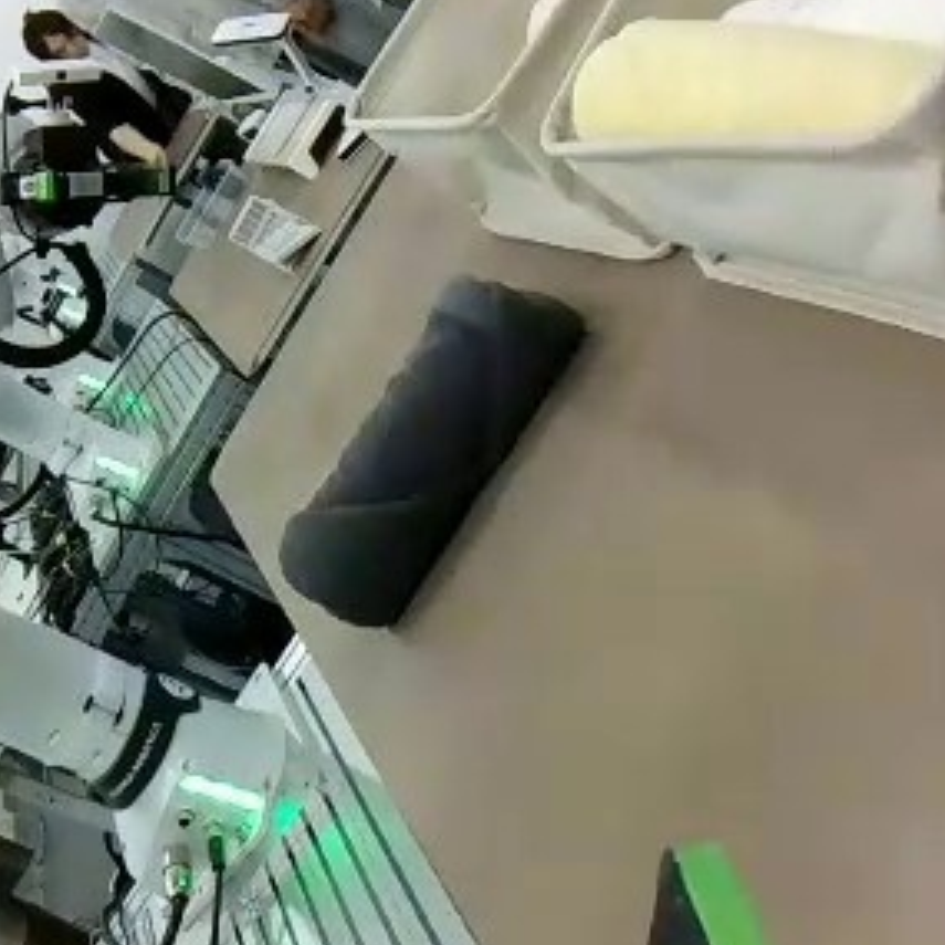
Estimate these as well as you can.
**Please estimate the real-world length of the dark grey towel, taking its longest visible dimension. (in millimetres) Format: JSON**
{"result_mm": 209}

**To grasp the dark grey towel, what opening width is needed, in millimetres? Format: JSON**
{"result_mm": 75}

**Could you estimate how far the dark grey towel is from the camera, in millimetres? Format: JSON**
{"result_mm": 644}

